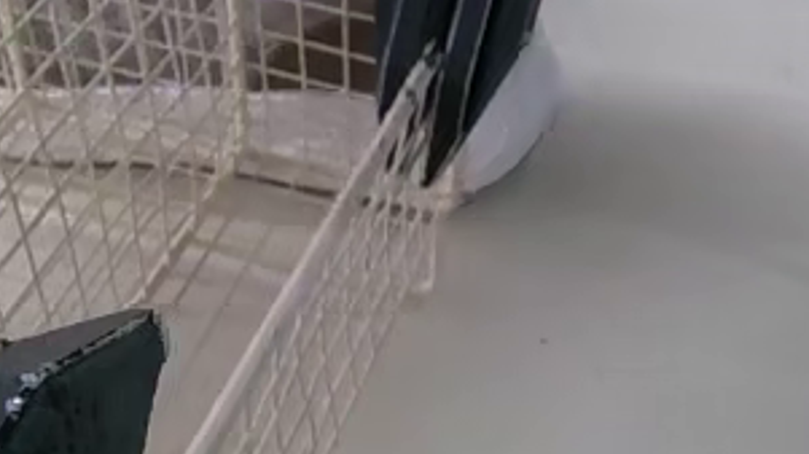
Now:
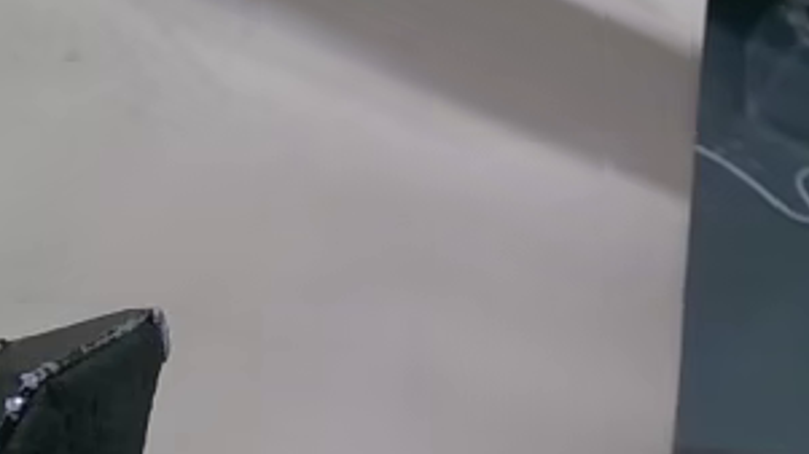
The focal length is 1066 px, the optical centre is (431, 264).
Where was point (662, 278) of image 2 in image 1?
out of view
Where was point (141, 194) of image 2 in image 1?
[637, 421]
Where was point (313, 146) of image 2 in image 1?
[733, 357]
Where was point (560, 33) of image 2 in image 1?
out of view
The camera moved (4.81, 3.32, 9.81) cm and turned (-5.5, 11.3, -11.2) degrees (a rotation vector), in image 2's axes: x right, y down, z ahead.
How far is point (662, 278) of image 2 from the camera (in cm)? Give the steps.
Same point in image 1: out of view, so can't triangulate
Estimated depth ≈ 24.6 cm
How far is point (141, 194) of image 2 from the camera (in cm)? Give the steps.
Same point in image 1: (637, 421)
Lens distortion: small
Without the rotation = (637, 421) rotated by (5.5, -11.3, 11.2) degrees = (401, 332)
Parallax in x = 401 - 141 = 260 px
Pixels from centre = 401 - 431 = -30 px
Depth = (focal length · move right - pixels from centre · move ahead) / parallax = (1066 · 4.81 - (-30) · 9.81) / 260 = (5127.46 - (-294.3)) / 260 = 5421.76 / 260 = 20.9 cm
